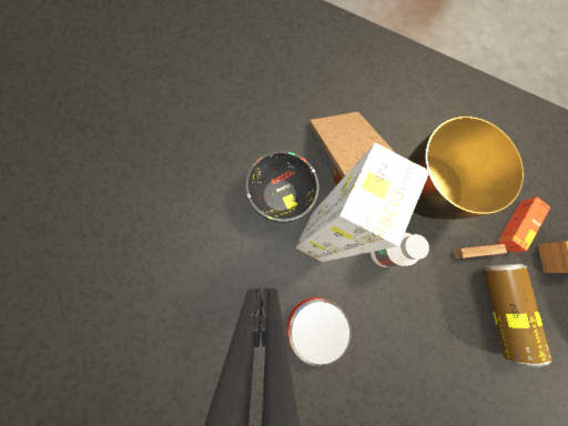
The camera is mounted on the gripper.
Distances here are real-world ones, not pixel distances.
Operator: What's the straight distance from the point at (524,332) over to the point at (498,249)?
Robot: 120 mm
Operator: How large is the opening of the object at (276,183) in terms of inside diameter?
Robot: 96 mm
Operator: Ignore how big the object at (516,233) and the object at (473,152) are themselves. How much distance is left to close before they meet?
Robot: 77 mm
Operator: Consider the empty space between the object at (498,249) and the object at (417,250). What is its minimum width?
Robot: 93 mm
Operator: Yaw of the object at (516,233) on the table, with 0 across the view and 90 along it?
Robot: 52°
